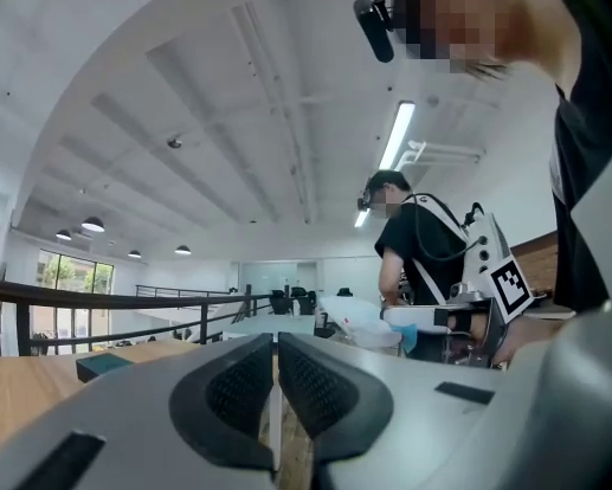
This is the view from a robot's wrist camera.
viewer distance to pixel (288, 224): 22.2 ft
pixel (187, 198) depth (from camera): 15.2 ft
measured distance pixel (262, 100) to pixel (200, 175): 9.2 ft
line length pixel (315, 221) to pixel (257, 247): 8.0 ft
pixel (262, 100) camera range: 6.5 ft
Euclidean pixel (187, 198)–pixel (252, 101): 12.6 ft
